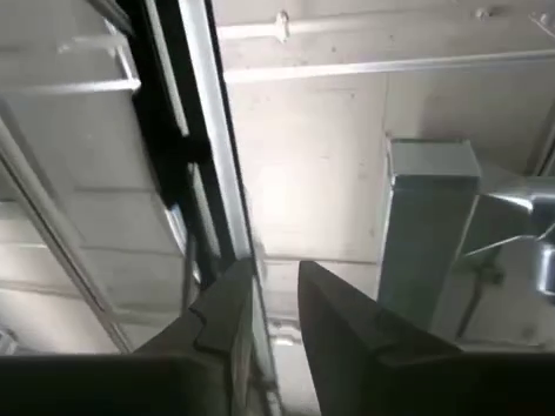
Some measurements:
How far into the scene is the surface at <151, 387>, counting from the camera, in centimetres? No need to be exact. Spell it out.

Three centimetres

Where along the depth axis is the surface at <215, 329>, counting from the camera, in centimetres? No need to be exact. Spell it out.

Six centimetres

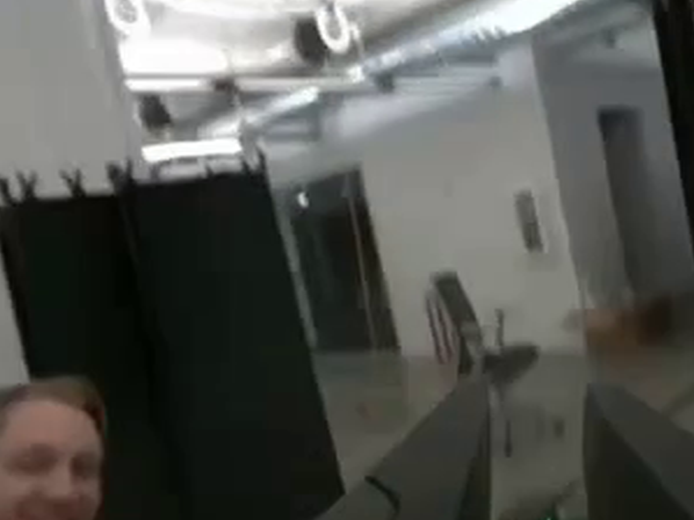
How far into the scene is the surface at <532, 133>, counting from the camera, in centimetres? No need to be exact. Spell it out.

Four hundred eighty-five centimetres

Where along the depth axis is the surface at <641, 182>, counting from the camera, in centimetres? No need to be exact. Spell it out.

Four hundred seventy-eight centimetres

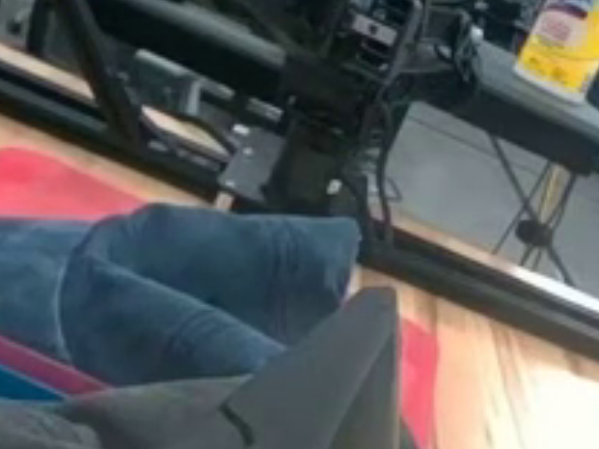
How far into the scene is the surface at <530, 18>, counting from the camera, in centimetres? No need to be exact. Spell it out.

One hundred twenty-one centimetres

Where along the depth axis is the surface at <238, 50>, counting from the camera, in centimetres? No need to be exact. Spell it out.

One hundred eight centimetres

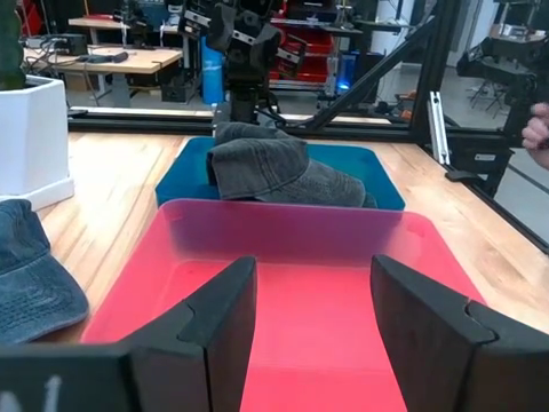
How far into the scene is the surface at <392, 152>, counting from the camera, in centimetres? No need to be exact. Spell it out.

Seventy-three centimetres

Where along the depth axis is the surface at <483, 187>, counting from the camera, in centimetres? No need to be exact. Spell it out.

Sixty-one centimetres

